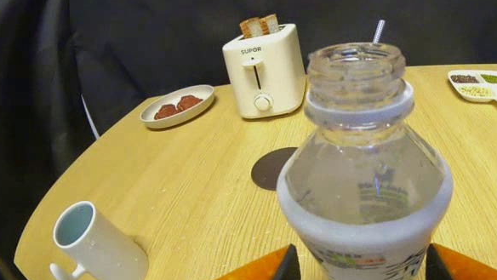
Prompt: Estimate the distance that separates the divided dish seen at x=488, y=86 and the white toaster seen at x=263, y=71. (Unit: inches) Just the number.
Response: 16.8

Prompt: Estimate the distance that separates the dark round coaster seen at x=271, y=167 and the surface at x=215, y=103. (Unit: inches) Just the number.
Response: 14.4

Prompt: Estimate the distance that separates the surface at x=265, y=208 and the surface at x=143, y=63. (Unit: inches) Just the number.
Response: 34.0

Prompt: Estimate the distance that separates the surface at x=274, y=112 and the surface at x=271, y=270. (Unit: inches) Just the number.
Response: 16.2

